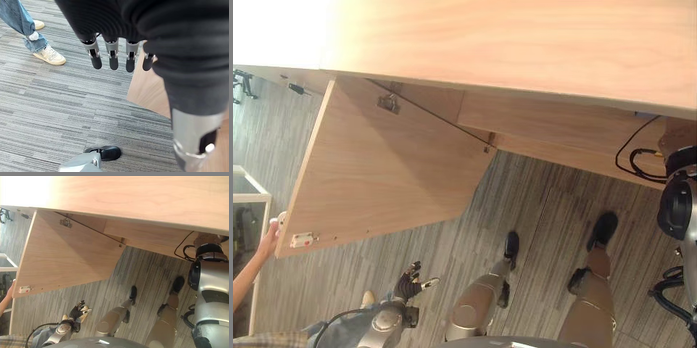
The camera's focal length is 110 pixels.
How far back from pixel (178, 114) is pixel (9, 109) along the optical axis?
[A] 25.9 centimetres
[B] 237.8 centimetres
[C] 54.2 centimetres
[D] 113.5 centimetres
[C]
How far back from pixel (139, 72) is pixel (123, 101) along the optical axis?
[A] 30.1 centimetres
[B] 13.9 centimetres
[A]
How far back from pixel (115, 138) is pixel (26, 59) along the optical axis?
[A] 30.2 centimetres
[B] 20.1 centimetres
[B]
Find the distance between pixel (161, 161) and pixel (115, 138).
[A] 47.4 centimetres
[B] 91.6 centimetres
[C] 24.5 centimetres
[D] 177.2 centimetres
[C]
